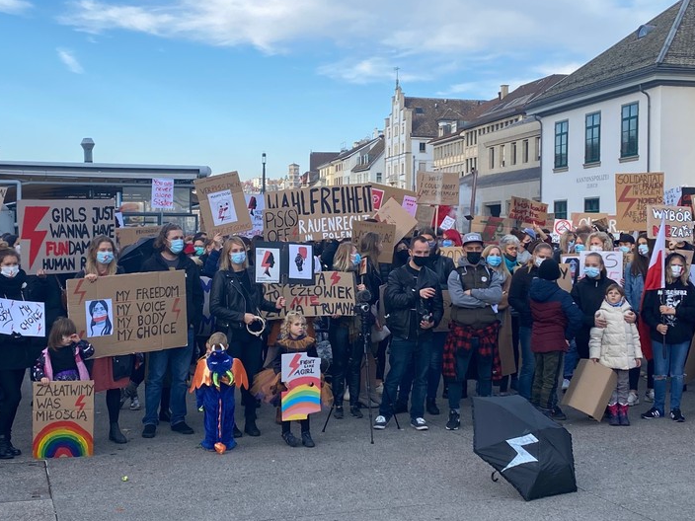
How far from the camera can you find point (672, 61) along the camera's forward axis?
37.8m

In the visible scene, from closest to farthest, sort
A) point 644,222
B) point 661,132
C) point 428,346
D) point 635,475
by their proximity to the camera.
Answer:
point 635,475, point 428,346, point 644,222, point 661,132

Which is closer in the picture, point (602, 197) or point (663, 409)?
point (663, 409)

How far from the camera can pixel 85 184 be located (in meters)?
21.1

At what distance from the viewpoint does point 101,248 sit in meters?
8.96

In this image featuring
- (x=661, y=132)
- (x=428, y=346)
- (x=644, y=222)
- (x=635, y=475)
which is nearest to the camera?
(x=635, y=475)

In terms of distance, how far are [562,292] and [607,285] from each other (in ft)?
2.02

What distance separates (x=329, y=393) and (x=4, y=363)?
3050mm

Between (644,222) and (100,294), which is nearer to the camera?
(100,294)

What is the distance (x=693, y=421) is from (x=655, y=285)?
1.49 m

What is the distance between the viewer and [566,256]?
12092 millimetres

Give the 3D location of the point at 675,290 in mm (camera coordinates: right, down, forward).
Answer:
(3522, 323, 9942)

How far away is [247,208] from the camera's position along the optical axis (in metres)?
12.6

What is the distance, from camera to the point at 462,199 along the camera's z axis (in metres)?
60.1

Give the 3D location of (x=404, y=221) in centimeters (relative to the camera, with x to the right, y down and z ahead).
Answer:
(78, -53, 1265)

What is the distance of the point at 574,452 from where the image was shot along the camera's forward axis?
8.42 m

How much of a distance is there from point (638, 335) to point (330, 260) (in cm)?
390

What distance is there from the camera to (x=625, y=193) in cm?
1513

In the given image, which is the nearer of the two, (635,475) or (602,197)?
(635,475)

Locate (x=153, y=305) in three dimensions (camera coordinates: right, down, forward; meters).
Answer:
(-1.88, 0.44, 8.95)

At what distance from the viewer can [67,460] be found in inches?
317

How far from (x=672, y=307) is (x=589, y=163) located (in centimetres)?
3325

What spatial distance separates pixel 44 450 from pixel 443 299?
14.2ft
